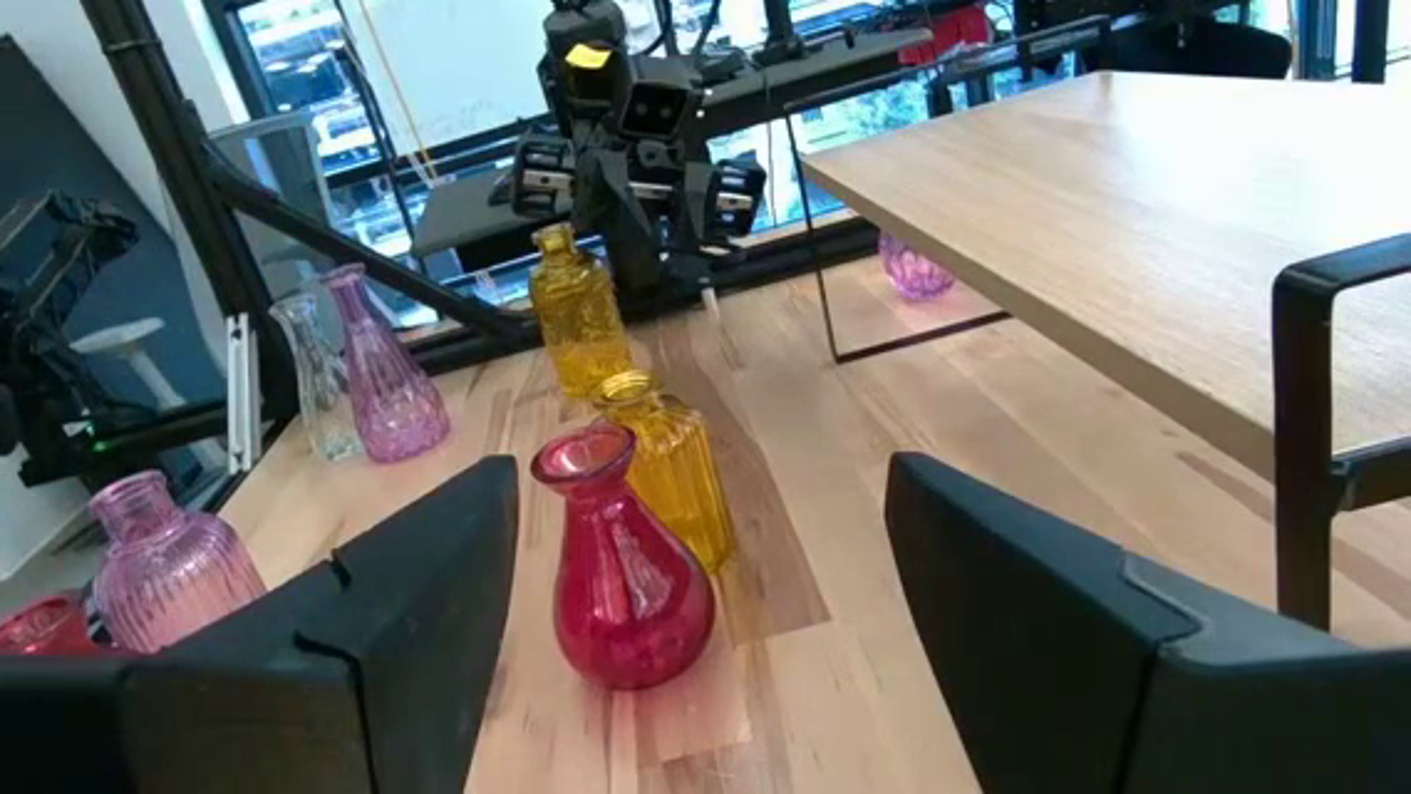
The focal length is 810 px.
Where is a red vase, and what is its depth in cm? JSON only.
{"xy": [636, 604], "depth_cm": 31.4}
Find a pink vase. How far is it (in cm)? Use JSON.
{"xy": [179, 579], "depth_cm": 33.9}
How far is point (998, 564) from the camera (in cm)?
8.0
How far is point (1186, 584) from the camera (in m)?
0.070
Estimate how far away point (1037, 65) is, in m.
2.112
